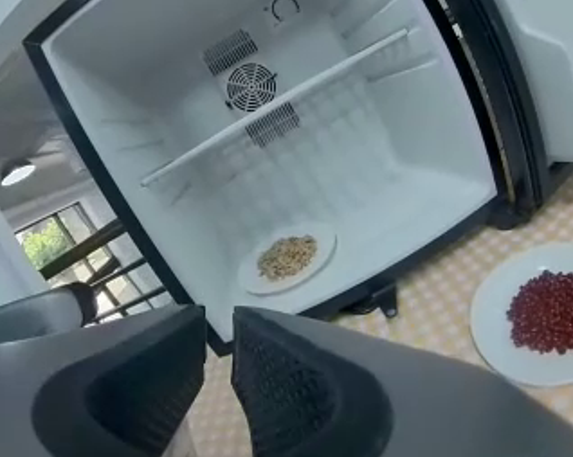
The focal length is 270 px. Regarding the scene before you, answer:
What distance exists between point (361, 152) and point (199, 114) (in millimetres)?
295

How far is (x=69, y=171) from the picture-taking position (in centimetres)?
297.9

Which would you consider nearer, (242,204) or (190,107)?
(190,107)

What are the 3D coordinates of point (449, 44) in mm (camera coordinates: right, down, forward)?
(186, -184, 242)

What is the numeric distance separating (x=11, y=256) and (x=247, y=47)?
1425 mm

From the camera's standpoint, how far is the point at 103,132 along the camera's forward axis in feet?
0.791

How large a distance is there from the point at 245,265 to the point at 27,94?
365.3 cm

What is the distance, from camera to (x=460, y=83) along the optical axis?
0.858ft

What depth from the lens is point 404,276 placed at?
0.372 meters

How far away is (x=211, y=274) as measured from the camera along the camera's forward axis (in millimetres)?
356

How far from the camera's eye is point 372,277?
328 millimetres

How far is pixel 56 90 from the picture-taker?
19.9 cm

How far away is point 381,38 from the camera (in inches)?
12.34

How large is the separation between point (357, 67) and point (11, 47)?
5.682 feet

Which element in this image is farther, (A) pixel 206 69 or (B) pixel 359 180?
(B) pixel 359 180

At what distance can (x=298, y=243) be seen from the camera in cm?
40.9

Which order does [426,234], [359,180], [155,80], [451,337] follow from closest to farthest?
[451,337], [426,234], [155,80], [359,180]

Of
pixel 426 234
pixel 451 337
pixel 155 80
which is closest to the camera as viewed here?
pixel 451 337

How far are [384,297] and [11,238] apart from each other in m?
1.556

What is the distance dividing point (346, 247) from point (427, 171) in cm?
18.3

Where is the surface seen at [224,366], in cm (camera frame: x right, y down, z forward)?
(-8.3, 20.6, 38.6)

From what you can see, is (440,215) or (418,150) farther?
(418,150)

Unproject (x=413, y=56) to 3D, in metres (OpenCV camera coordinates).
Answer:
(0.164, -0.198, 0.288)
